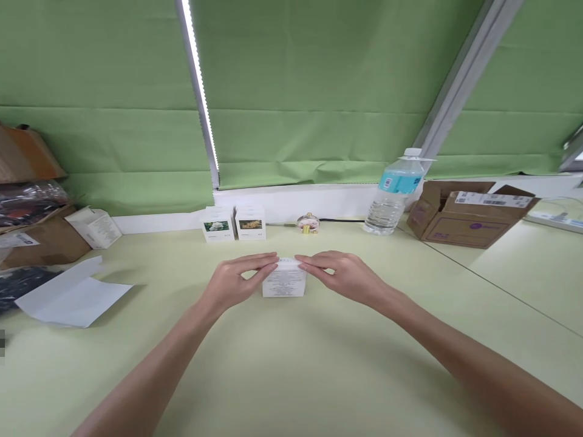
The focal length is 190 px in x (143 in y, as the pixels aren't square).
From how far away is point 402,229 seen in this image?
654mm

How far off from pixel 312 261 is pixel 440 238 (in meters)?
0.470

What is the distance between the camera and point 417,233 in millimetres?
609

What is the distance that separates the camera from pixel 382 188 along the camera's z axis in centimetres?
52.0

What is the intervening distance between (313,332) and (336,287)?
0.111 m

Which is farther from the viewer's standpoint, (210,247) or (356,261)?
(210,247)

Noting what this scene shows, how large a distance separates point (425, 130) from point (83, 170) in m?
1.019

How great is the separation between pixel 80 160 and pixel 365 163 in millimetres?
877

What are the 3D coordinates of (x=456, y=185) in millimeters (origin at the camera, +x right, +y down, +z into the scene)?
(468, -125, 586)

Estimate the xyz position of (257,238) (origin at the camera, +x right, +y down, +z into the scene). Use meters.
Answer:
(-0.100, 0.074, 0.541)

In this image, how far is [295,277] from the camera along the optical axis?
34.3 centimetres

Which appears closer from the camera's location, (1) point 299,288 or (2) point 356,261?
(2) point 356,261

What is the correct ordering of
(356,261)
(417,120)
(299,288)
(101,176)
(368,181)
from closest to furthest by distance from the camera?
(356,261)
(299,288)
(101,176)
(417,120)
(368,181)

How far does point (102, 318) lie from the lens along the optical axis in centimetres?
30.3

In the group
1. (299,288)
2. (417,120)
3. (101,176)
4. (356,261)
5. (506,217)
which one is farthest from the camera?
(417,120)

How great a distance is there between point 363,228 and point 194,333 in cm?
56.6

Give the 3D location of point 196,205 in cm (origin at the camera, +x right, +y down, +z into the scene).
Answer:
(-27.4, -5.1, 52.0)

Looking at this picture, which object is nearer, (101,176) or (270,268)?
(270,268)

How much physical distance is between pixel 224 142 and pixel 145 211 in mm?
355

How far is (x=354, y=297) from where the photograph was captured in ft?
0.904

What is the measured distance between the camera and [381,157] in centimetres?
72.3

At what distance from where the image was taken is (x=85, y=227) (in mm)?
429

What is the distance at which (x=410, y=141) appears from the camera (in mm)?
697
